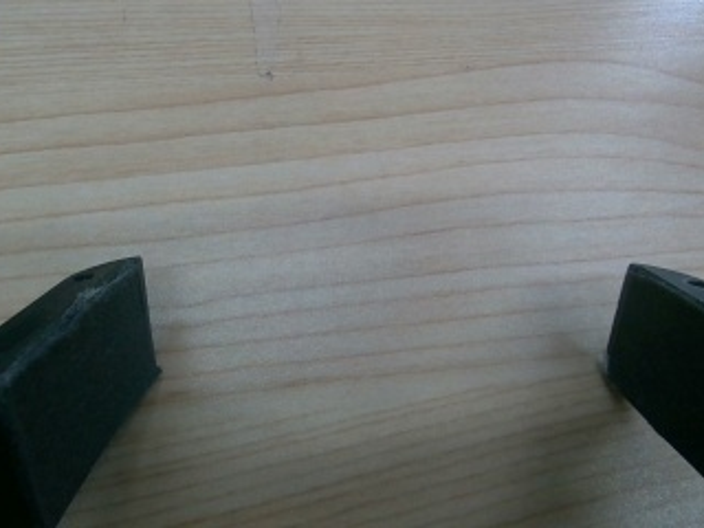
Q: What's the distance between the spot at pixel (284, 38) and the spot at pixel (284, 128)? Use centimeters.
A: About 3.3 cm.
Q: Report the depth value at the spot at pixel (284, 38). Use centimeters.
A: Its depth is about 13.8 cm.
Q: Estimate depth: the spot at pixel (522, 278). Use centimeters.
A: Its depth is about 10.9 cm.
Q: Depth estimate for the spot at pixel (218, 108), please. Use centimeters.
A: Its depth is about 12.6 cm.
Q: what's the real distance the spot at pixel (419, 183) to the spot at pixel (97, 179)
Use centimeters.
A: Straight line: 7.9 cm.
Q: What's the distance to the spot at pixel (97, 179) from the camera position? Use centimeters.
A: Roughly 11.5 cm from the viewpoint.
